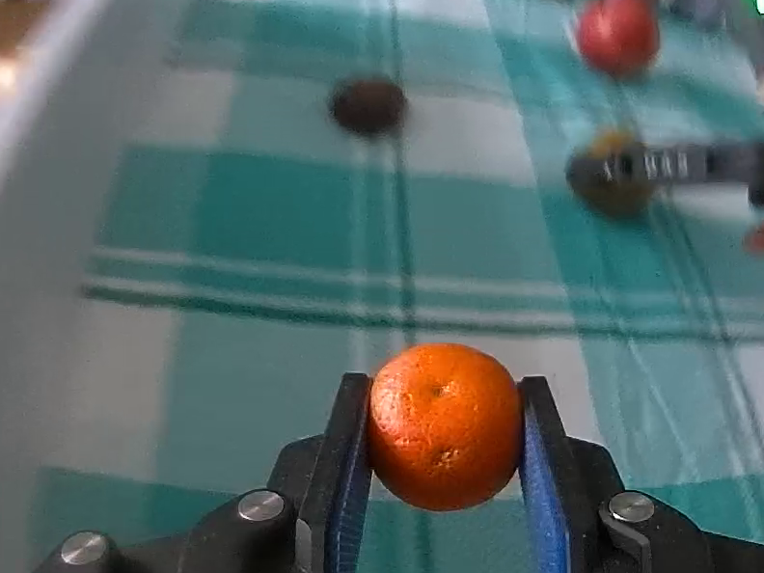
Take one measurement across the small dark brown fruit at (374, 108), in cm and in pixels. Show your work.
Physical size ≈ 4.1 cm
Opposite edges: (330, 108), (404, 108)
Size in pixels = 404 - 330 = 74 px
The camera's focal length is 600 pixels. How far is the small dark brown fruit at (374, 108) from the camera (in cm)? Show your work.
Distance = focal length × physical size / size in pixels = 600 × 4.1 / 74 = 33.2 cm
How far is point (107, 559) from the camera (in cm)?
6.2
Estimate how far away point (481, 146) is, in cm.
34.8
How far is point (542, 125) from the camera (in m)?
0.376
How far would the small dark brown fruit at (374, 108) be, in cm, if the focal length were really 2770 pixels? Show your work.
Distance = focal length × physical size / size in pixels = 2770 × 4.1 / 74 = 153.5 cm
